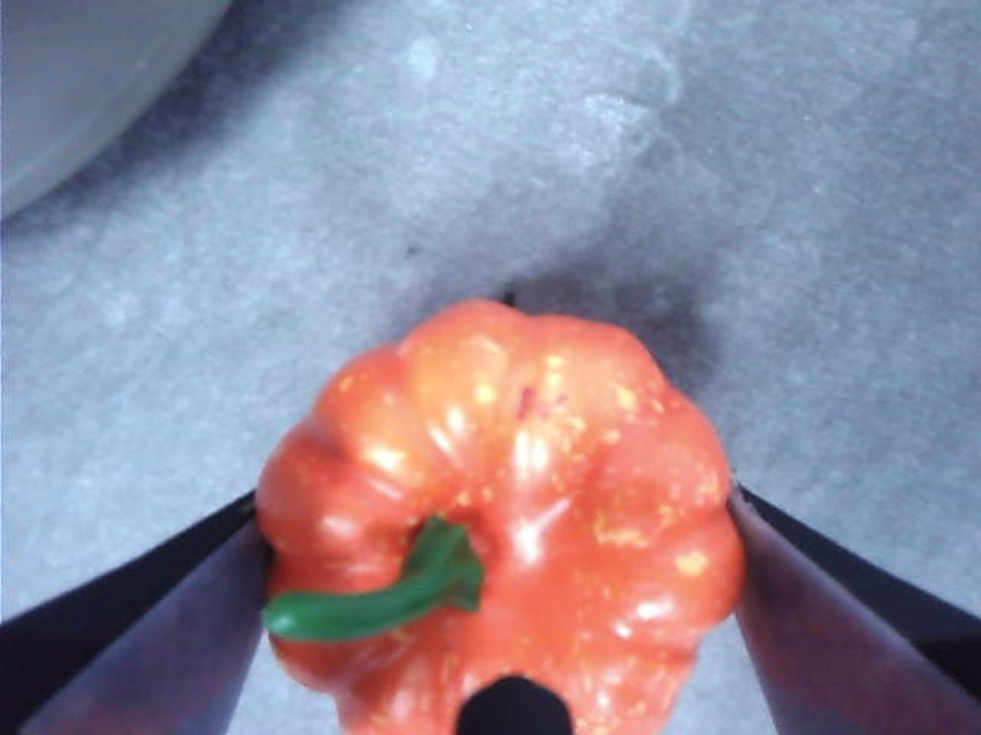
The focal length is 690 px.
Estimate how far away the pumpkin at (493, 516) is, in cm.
10.6
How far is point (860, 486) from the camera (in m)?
0.154
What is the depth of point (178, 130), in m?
0.156
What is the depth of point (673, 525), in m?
0.102
